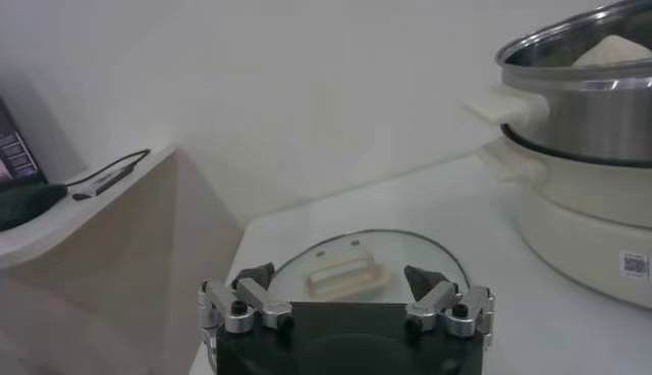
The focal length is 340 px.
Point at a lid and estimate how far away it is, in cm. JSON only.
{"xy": [347, 270], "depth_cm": 39.4}
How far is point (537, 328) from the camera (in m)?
0.310
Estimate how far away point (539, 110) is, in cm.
27.0
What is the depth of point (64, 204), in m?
0.455
